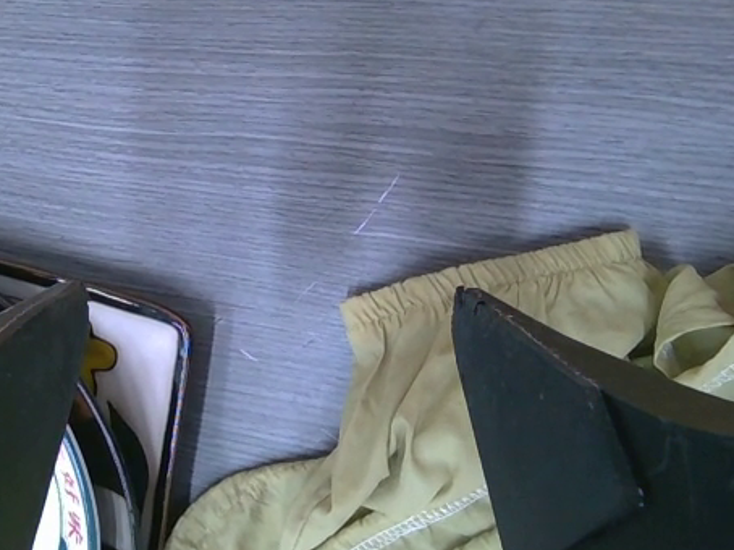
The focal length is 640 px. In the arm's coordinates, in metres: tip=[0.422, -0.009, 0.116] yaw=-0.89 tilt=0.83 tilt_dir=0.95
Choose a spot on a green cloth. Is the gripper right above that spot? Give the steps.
Green cloth: pixel (453, 452)
Where the gripper would land: (340, 251)
Error right in the image ≈ 0.044 m
Error up in the image ≈ -0.055 m
Image right, in the arm's axes = (cos(yaw), sin(yaw)) = (cos(-0.89), sin(-0.89)) = (0.629, -0.777)
Image up, in the arm's axes = (-sin(yaw), cos(yaw)) = (0.777, 0.629)
Move = error right × image right + error up × image up = 0.044 × (0.629, -0.777) + (-0.055) × (0.777, 0.629) = (-0.015, -0.069) m
New position = tip + move = (0.422, -0.009) + (-0.015, -0.069) = (0.407, -0.078) m
Length of the move = √((-0.015)² + (-0.069)²) = 0.071 m
Lined up (within 0.02 m)? 0.071 ≥ 0.02, so no
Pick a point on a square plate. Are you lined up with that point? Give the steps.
Square plate: pixel (141, 380)
Where the gripper would land: (340, 251)
Error right in the image ≈ -0.077 m
Error up in the image ≈ -0.054 m
Image right, in the arm's axes = (cos(yaw), sin(yaw)) = (cos(-0.89), sin(-0.89)) = (0.629, -0.777)
Image up, in the arm's axes = (-sin(yaw), cos(yaw)) = (0.777, 0.629)
Move = error right × image right + error up × image up = -0.077 × (0.629, -0.777) + (-0.054) × (0.777, 0.629) = (-0.090, 0.026) m
New position = tip + move = (0.422, -0.009) + (-0.090, 0.026) = (0.332, 0.017) m
Length of the move = √((-0.090)² + 0.026²) = 0.094 m
Lined up (within 0.02 m)? 0.094 ≥ 0.02, so no
